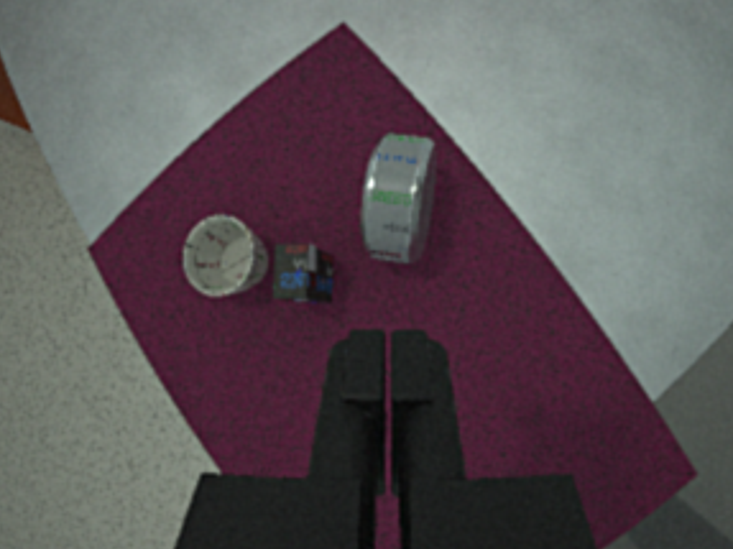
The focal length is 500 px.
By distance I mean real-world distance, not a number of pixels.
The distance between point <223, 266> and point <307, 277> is 110 mm.
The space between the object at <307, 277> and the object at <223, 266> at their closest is 22 mm.
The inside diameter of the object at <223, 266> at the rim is 55 mm.
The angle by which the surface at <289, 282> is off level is 0°.
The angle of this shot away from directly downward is 12°.
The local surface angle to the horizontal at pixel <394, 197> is 13°.
